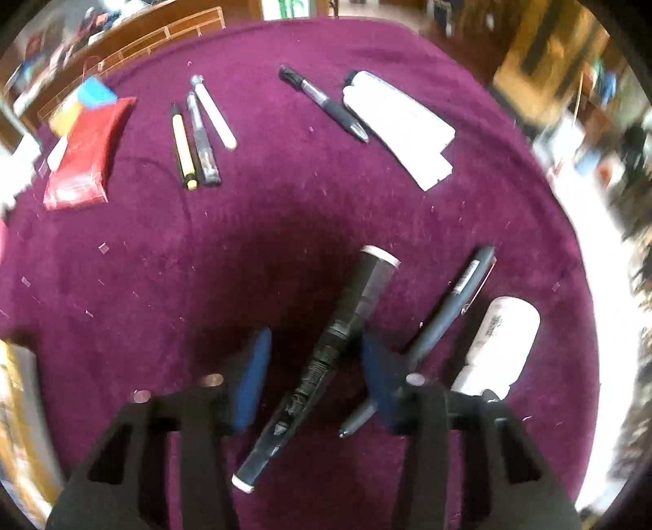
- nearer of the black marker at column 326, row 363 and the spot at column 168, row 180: The black marker at column 326, row 363
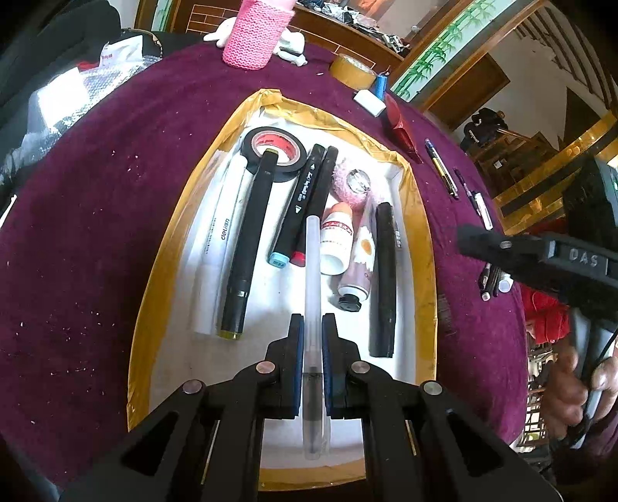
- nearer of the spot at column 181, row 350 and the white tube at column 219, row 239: The spot at column 181, row 350
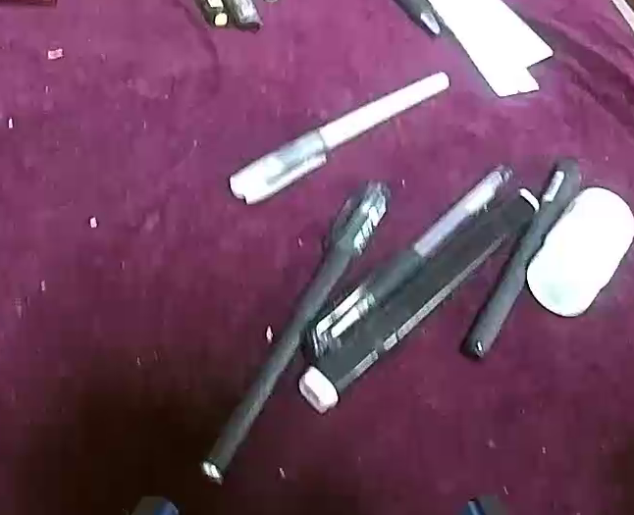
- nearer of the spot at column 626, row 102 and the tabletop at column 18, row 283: The tabletop at column 18, row 283
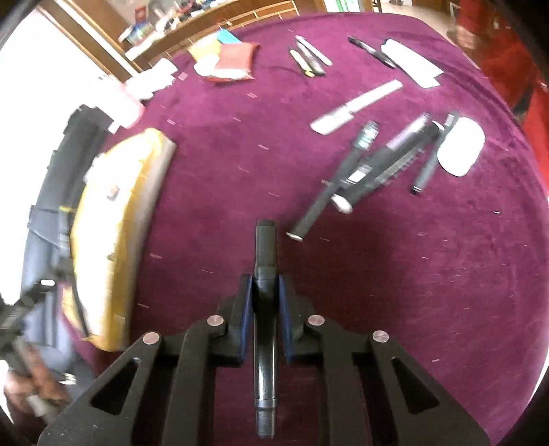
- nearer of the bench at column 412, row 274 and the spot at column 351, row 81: The bench at column 412, row 274
